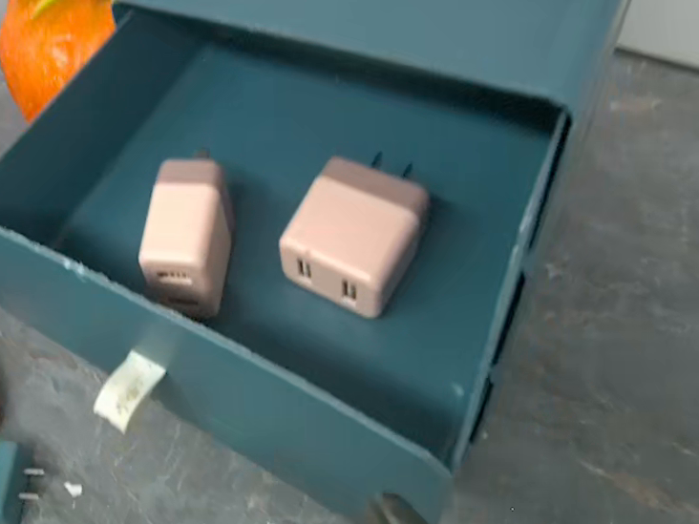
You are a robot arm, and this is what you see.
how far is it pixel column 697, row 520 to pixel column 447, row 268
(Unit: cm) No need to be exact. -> I'd say 20 cm.
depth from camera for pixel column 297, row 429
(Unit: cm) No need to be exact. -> 19 cm from the camera.
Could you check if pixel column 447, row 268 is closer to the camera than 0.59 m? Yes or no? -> yes
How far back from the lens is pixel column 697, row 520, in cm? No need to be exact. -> Close to 39 cm.
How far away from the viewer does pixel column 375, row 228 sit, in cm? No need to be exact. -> 25 cm.
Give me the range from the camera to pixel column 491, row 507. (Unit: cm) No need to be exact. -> Maybe 38 cm.
